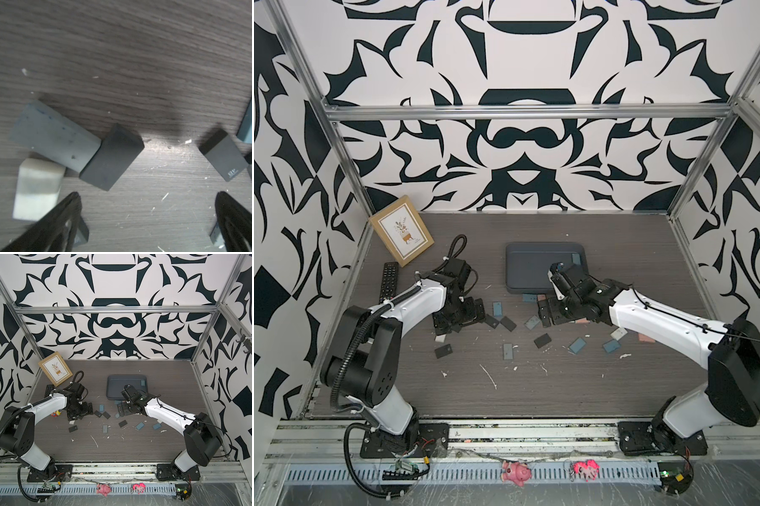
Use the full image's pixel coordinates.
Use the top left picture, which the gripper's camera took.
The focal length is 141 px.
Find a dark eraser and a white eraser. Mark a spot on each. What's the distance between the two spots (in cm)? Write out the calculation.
Dark eraser: at (112, 159), depth ≈ 9.7 cm
White eraser: at (38, 187), depth ≈ 9.4 cm
Offset across the image ≈ 5.2 cm
Depth offset = 9.7 - 9.4 = 0.3 cm
Distance = √(offset across the image² + depth offset²) = √(5.2² + 0.3²) = 5.2 cm
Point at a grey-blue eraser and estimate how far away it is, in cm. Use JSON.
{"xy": [53, 137], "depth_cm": 8.2}
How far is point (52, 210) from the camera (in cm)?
7.5
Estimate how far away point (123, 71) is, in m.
0.09
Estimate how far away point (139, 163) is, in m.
0.11
